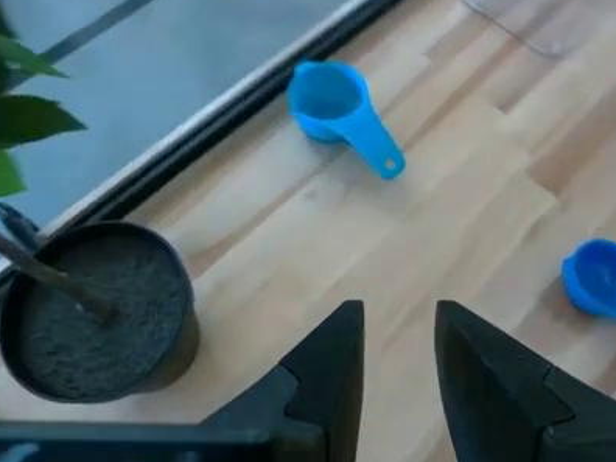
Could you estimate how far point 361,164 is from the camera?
0.48m

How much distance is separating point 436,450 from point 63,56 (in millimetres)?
1837

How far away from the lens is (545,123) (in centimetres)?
48.3

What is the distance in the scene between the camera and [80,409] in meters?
0.41

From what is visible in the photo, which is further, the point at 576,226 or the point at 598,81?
the point at 598,81

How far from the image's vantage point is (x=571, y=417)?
5.7cm

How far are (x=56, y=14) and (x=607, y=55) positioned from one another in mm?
1907

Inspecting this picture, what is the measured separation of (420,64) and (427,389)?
33.6 cm

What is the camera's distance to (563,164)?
0.46 metres

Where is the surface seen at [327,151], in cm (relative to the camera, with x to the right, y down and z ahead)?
(2.0, -7.7, 49.2)

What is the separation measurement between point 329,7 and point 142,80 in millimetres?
688

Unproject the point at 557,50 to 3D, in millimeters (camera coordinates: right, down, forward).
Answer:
(271, -196, 522)

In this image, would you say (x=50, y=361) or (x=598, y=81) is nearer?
(x=50, y=361)

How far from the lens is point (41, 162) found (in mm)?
1578

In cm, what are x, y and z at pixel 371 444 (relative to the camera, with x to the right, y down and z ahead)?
(4.8, 16.0, 37.2)

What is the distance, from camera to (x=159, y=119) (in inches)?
63.74

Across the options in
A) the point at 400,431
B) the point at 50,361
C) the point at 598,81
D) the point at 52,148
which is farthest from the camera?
the point at 52,148

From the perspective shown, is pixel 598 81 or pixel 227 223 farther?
pixel 598 81

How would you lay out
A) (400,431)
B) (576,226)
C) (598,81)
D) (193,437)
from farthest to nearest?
(598,81), (576,226), (400,431), (193,437)

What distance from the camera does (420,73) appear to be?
0.52 m

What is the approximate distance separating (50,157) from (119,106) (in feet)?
0.84

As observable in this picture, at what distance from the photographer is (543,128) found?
480 mm

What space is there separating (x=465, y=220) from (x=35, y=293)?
341 mm
